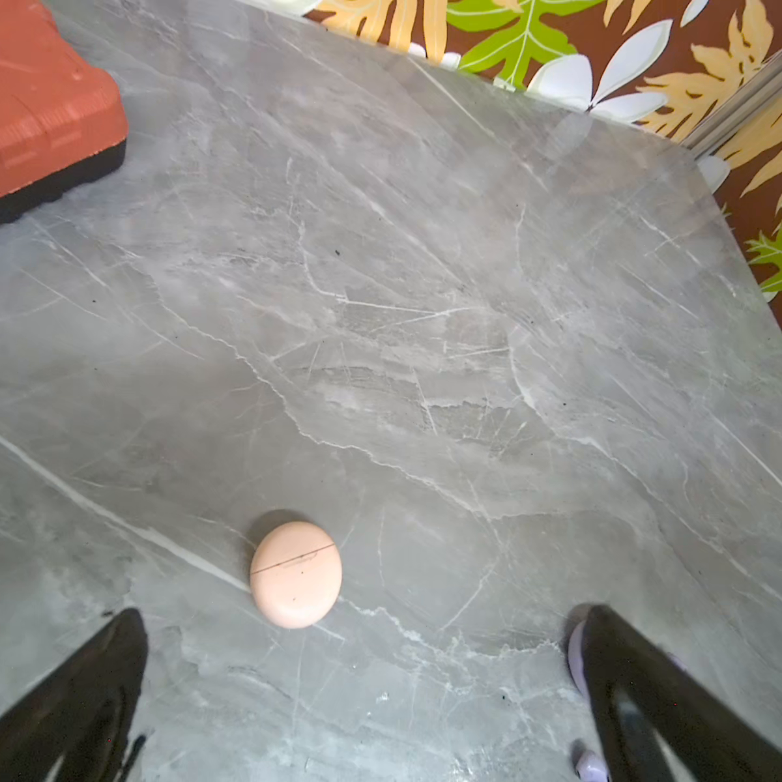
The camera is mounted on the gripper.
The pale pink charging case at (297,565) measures 4.8 cm across.
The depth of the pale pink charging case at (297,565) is 23.3 cm.
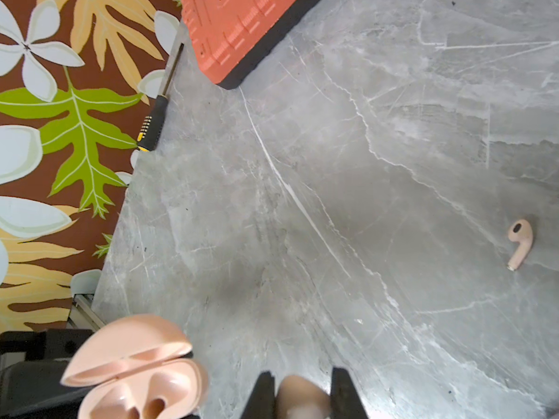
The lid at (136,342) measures 2.0 cm across.
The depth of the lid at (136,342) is 12.3 cm.
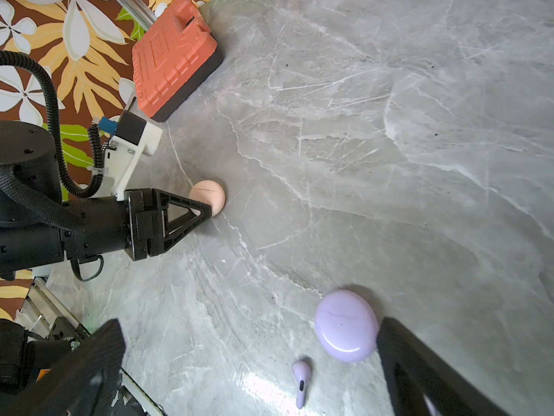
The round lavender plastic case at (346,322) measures 4.8 cm across.
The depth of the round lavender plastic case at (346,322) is 20.0 cm.
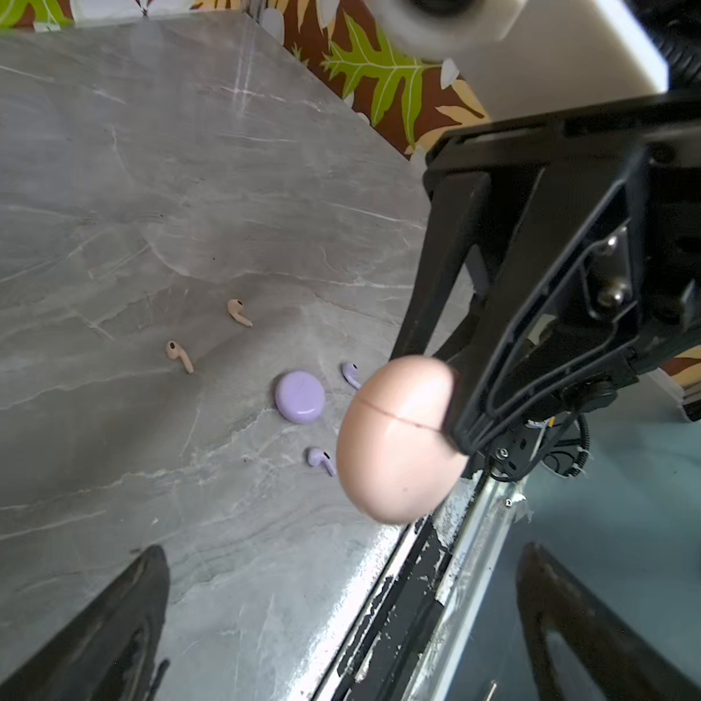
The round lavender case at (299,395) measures 4.7 cm across.
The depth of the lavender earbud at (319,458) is 36.7 cm.
